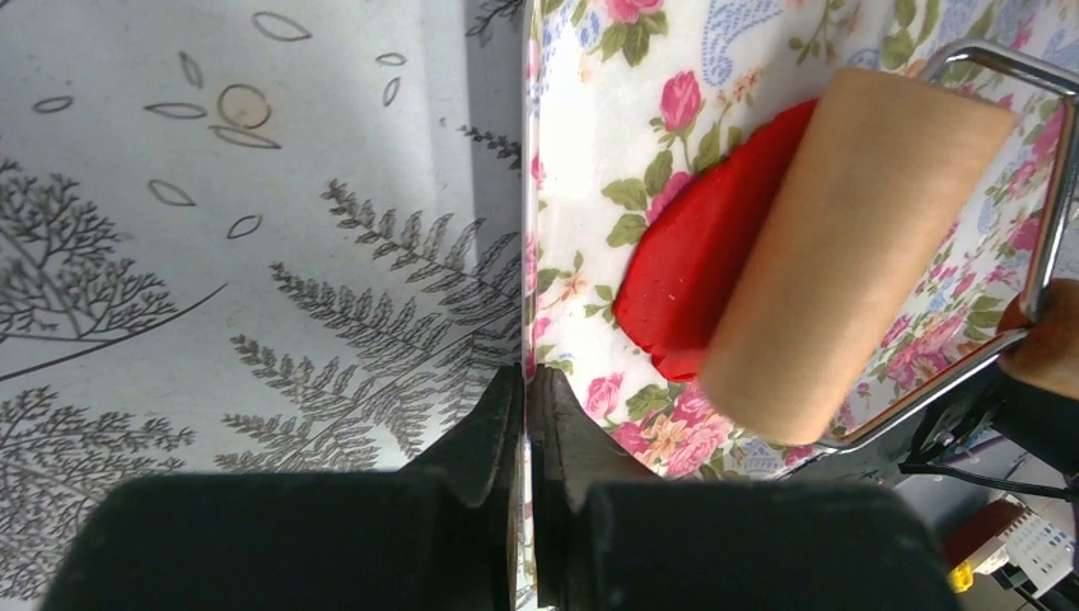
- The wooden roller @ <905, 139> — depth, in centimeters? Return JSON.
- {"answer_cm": 11.7}
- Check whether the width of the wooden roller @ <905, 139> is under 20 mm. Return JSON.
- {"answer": false}
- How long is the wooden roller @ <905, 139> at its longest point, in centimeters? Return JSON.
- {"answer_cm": 9.2}
